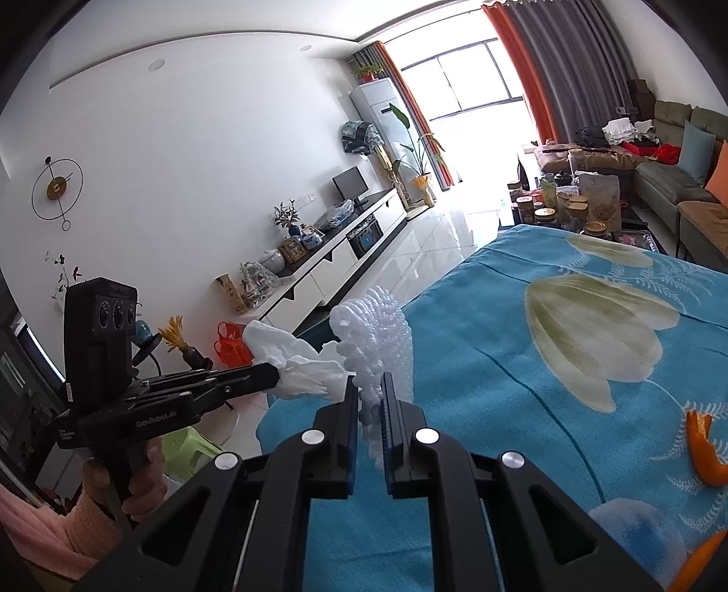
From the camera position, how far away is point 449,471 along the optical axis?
6.4 cm

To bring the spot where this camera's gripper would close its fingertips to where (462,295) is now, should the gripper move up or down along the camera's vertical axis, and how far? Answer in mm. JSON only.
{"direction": "up", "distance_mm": 58}

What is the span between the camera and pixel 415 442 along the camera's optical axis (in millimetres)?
77

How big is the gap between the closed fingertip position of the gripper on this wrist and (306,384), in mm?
66

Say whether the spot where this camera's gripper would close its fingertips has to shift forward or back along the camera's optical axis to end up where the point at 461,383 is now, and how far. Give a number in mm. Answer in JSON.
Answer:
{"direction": "forward", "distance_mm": 73}

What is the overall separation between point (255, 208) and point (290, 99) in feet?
4.203

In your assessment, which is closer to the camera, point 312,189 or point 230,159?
point 230,159

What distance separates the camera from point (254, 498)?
6.5 centimetres

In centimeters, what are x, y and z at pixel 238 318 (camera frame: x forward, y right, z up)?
(166.1, -82.1, -1.7)

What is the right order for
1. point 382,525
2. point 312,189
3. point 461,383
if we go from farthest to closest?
point 312,189 > point 461,383 > point 382,525

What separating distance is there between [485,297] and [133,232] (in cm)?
183.5

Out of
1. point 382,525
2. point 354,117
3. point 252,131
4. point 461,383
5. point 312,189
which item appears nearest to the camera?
point 382,525

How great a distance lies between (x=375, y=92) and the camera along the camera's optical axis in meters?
2.477

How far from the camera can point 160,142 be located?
122.4 cm

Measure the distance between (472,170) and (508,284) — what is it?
3.753 meters

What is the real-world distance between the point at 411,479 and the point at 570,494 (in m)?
0.120

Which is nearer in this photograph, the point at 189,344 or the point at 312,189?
the point at 189,344

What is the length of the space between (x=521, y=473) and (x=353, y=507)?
13.7 centimetres

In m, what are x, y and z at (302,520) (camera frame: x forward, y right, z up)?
(0.053, -0.015, -0.049)

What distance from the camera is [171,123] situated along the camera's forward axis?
4.086ft

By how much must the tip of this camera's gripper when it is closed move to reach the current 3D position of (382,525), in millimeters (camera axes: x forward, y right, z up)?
(9, 9, -94)

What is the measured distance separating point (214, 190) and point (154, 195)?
1.493ft

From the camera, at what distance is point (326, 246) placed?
1.966 metres

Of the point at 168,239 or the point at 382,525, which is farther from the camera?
the point at 168,239

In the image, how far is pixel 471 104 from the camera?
109.25 inches

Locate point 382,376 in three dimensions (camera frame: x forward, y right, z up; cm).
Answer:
(11.8, 0.7, -2.6)

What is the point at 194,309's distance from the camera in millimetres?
1517
